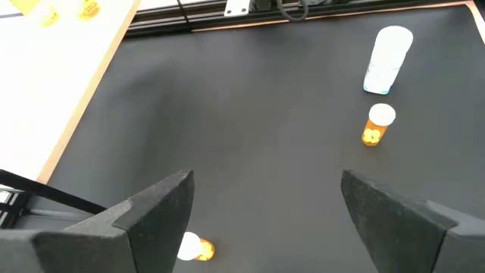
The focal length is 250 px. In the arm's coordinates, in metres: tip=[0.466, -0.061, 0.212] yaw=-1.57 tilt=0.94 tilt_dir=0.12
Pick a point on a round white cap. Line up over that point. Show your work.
Round white cap: at (191, 246)
Going straight down, the gripper lands at: (284, 255)
Gap right in the image ~ -0.093 m
Gap up in the image ~ 0.002 m
Image right, in the arm's axes = (cos(yaw), sin(yaw)) = (cos(-1.57), sin(-1.57)) = (0.001, -1.000)
Image up, in the arm's axes = (-sin(yaw), cos(yaw)) = (1.000, 0.001)
Move = gap right * image right + gap up * image up = -0.093 * (0.001, -1.000) + 0.002 * (1.000, 0.001) = (0.002, 0.093) m
Goal = tip + move = (0.466, -0.061) + (0.002, 0.093) = (0.468, 0.032) m
Distance to move = sqrt(0.002**2 + 0.093**2) = 0.093 m
Lined up before moving (within 0.02 m)? 0.093 >= 0.02, so no
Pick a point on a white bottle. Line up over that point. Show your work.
White bottle: at (395, 36)
Going straight down, the gripper lands at: (284, 255)
Gap right in the image ~ 0.161 m
Gap up in the image ~ 0.230 m
Image right, in the arm's axes = (cos(yaw), sin(yaw)) = (cos(-1.57), sin(-1.57)) = (0.001, -1.000)
Image up, in the arm's axes = (-sin(yaw), cos(yaw)) = (1.000, 0.001)
Move = gap right * image right + gap up * image up = 0.161 * (0.001, -1.000) + 0.230 * (1.000, 0.001) = (0.230, -0.161) m
Goal = tip + move = (0.466, -0.061) + (0.230, -0.161) = (0.696, -0.222) m
Distance to move = sqrt(0.230**2 + (-0.161)**2) = 0.281 m
Lined up before moving (within 0.02 m)? 0.281 >= 0.02, so no
